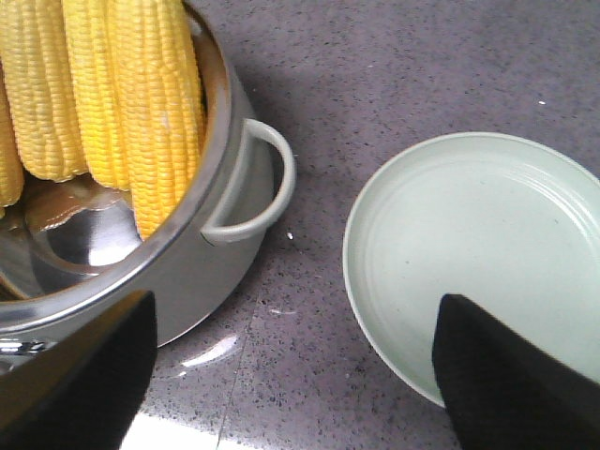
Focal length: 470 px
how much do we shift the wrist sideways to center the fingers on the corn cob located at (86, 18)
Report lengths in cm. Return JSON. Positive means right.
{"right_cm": -12.0}

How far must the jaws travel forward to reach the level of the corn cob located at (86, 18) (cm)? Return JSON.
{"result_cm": 19.1}

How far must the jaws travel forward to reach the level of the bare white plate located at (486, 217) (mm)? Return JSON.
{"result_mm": 213}

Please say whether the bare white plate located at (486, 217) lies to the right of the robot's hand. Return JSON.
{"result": true}

